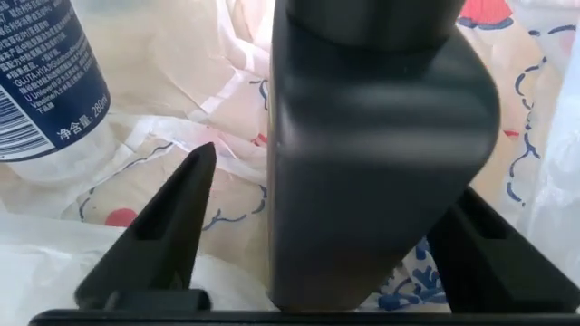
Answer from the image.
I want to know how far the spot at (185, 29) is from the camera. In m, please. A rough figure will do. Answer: Depth: 0.21 m.
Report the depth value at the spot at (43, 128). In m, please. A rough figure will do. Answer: It's about 0.12 m away.
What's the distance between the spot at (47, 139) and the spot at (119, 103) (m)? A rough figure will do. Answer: I get 0.05 m.
